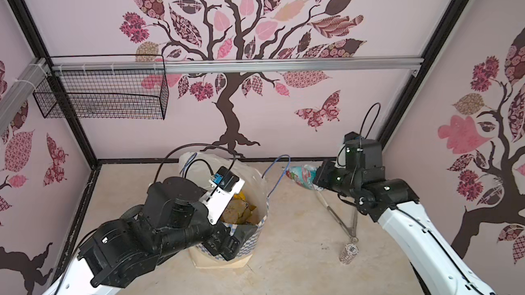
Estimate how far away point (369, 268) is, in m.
0.929
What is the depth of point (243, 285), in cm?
90.4
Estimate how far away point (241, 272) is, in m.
0.932
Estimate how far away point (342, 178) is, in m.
0.648
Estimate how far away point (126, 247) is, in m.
0.387
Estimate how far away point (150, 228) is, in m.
0.409
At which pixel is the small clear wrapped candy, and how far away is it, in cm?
(351, 250), 90.2 cm
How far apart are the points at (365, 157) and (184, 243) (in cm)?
38.0
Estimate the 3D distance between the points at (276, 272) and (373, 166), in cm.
49.0
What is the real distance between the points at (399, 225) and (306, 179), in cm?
32.3
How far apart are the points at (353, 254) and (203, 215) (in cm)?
60.9
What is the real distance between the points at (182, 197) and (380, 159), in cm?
41.1
